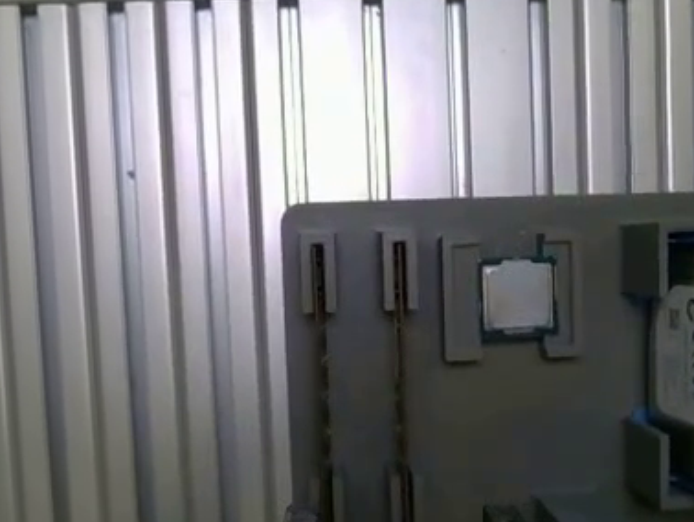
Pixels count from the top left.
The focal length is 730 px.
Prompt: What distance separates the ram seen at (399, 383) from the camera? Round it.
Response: Looks like 33 centimeters.

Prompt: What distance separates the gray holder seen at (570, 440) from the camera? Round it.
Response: Looks like 34 centimeters.

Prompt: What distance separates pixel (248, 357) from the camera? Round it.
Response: Looks like 34 centimeters.

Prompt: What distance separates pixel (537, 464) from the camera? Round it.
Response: Looks like 34 centimeters.

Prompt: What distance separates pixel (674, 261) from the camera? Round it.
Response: Looks like 31 centimeters.

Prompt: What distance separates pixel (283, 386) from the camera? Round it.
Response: Looks like 34 centimeters.

